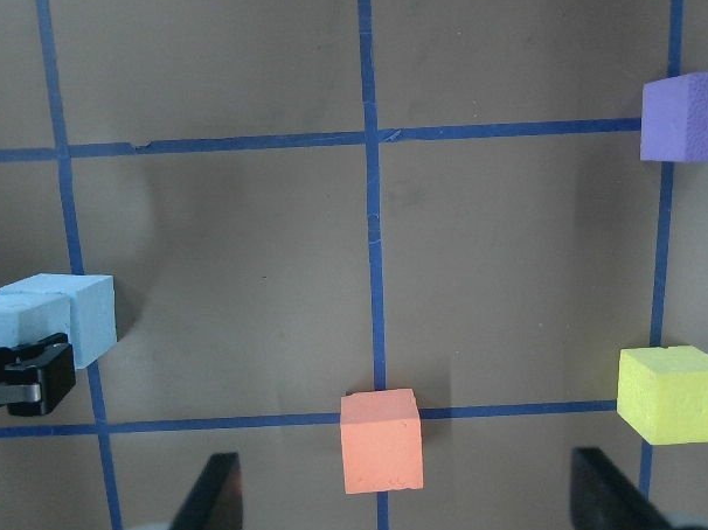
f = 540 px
Operator: Of the spot at pixel (x=560, y=215) and the spot at pixel (x=623, y=485), which one is farther from the camera?
Robot: spot at pixel (x=560, y=215)
Operator: depth of the spot at pixel (x=9, y=467)
I need it in inches. Round it. Number only.
Robot: 19
Operator: If you measured straight from the spot at pixel (x=623, y=485) to the spot at pixel (x=1, y=96) with a ruler, what would you get in inches? Round it. Number only.
Robot: 19
